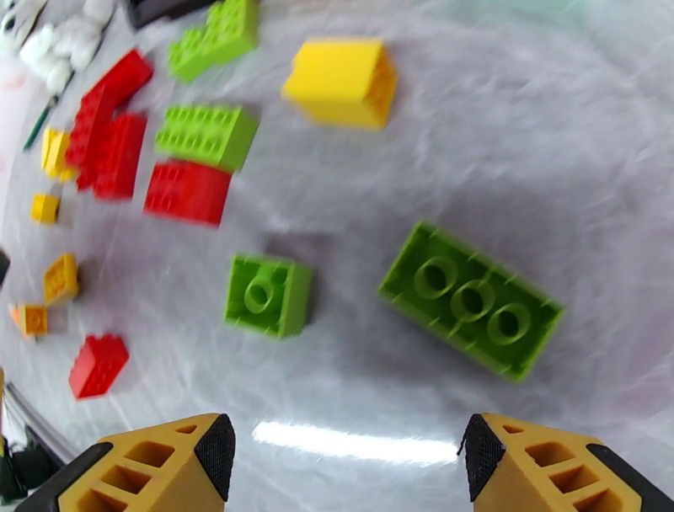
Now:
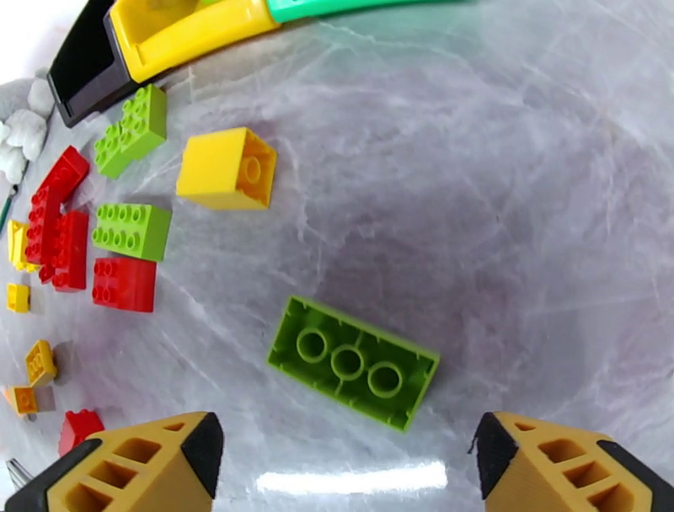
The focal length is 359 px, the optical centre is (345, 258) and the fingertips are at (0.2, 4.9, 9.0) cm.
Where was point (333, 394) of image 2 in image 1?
[446, 336]
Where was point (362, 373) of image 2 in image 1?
[483, 316]
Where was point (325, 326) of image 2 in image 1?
[450, 261]
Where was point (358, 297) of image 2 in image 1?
[476, 237]
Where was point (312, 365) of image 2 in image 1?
[427, 301]
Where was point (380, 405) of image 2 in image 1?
[496, 352]
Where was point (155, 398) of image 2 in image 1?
[204, 326]
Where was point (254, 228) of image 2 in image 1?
[363, 149]
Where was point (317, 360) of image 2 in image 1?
[434, 296]
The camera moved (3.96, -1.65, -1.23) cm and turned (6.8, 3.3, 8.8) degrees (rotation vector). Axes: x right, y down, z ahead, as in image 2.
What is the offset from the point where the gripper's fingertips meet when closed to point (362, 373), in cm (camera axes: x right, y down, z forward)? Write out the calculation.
Match in image 1: (483, 316)
Lens distortion: too large to triangulate
Estimated depth ≈ 13.3 cm
Right of the camera ≈ 0.7 cm
Down from the camera ≈ 4.4 cm
Offset = (right, down, depth) - fingertips = (0.7, 4.4, 13.3) - (0.2, 4.9, 9.0) = (0.5, -0.5, 4.3) cm
Between the fingers? no
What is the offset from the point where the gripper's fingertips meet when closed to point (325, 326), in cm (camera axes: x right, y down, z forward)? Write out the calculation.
Match in image 1: (450, 261)
Lens distortion: small
Without the rotation = (450, 261) rotated by (-6.8, -3.3, -8.8) degrees = (431, 289)
Disparity in x = 431 - 325 = 106 px
Pixels from centre = 431 - 345 = 86 px
Depth = (focal length × move right - pixels from centre × move ahead) / disparity = (359 × 3.96 - 86 × (-1.23)) / 106 = (1421.64 - (-105.78)) / 106 = 1527.42 / 106 = 14.4 cm
Right of the camera = (x - centre x) × depth / focal length = (325 - 345) × 14.4 / 359 = -0.8 cm
Down from the camera = (y - centre y) × depth / focal length = (326 - 258) × 14.4 / 359 = 2.7 cm
Offset = (right, down, depth) - fingertips = (-0.8, 2.7, 14.4) - (0.2, 4.9, 9.0) = (-1.0, -2.2, 5.4) cm
Between the fingers? no
